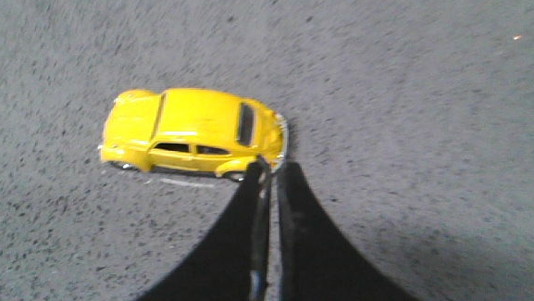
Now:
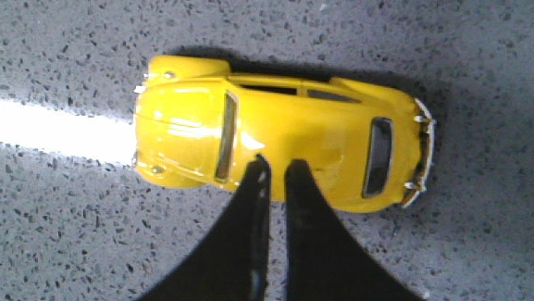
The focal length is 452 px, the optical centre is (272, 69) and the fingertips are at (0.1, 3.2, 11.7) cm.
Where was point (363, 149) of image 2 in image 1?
[234, 114]
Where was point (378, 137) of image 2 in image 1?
[244, 111]
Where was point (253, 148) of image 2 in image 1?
[174, 120]
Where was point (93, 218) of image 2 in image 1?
[62, 205]
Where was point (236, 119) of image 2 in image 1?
[164, 106]
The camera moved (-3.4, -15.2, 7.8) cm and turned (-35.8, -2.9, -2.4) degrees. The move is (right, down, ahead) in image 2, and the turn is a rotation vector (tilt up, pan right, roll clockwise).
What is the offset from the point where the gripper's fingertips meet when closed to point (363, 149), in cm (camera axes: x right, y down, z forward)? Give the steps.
Match in image 1: (234, 114)
Lens distortion: small
Corrected for the turn = (234, 114) rotated by (35.8, 2.9, 2.4) degrees = (258, -194)
Shift in y = -194 - 149 = -343 px
Pixels from centre = -194 - 69 = -263 px
Depth = (focal length * move down - pixels from centre * move ahead) / shift = (452 * (-15.2) - (-263) * 7.8) / (-343) = (-6870.4 - (-2051.4)) / (-343) = -4819 / (-343) = 14.0 cm
Right of the camera = (x - centre x) * depth / focal length = (363 - 272) * 14.0 / 452 = 2.8 cm
Down from the camera = (y - centre y) * depth / focal length = (149 - 69) * 14.0 / 452 = 2.5 cm
From the fingertips = (right, down, depth) - fingertips = (2.8, 2.5, 14.0) - (0.1, 3.2, 11.7) = (2.7, -0.7, 2.3) cm
If I closed now, would that point be between the fingertips? no
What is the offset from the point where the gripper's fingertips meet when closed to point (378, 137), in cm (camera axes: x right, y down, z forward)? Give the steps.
Match in image 1: (244, 111)
Lens distortion: small
Corrected for the turn = (244, 111) rotated by (35.8, 2.9, 2.4) degrees = (270, -198)
Shift in y = -198 - 137 = -335 px
Pixels from centre = -198 - 69 = -267 px
Depth = (focal length * move down - pixels from centre * move ahead) / shift = (452 * (-15.2) - (-267) * 7.8) / (-335) = (-6870.4 - (-2082.6)) / (-335) = -4787.8 / (-335) = 14.3 cm
Right of the camera = (x - centre x) * depth / focal length = (378 - 272) * 14.3 / 452 = 3.4 cm
Down from the camera = (y - centre y) * depth / focal length = (137 - 69) * 14.3 / 452 = 2.2 cm
From the fingertips = (right, down, depth) - fingertips = (3.4, 2.2, 14.3) - (0.1, 3.2, 11.7) = (3.3, -1.0, 2.6) cm
If I closed now, would that point be between the fingertips? no
